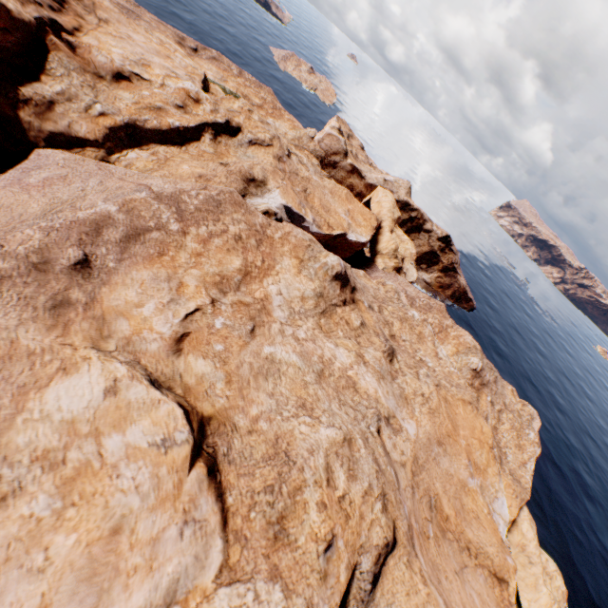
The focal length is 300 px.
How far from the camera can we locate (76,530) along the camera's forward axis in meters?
10.1

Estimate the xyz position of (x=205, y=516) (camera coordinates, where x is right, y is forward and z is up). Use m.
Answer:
(-4.01, 12.41, -8.66)

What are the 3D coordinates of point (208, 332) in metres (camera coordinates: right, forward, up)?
(-5.83, 18.56, -1.77)

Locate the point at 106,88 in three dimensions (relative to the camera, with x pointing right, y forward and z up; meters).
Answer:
(-18.36, 28.31, 20.04)

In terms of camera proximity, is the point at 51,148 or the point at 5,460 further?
the point at 51,148

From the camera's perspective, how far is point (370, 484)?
16.2 m

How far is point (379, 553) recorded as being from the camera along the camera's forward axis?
1498cm

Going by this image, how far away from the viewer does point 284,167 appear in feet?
128

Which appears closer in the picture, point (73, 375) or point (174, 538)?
point (174, 538)

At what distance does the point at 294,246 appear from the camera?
92.1 ft

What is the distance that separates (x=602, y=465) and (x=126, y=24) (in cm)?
11341

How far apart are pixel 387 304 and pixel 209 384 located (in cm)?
2431

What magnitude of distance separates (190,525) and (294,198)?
2961cm

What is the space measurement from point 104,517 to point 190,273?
515 inches

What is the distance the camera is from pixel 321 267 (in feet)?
88.5

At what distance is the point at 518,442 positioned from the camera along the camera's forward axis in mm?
39375

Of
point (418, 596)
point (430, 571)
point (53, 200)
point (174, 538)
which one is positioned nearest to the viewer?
point (174, 538)

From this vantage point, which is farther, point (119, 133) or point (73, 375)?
point (119, 133)

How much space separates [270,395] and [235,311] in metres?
6.22

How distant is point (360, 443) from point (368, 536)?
168 inches

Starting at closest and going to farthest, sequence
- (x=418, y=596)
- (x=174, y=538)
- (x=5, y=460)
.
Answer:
1. (x=5, y=460)
2. (x=174, y=538)
3. (x=418, y=596)

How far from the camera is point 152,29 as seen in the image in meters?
39.4

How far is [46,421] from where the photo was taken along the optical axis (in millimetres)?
11078
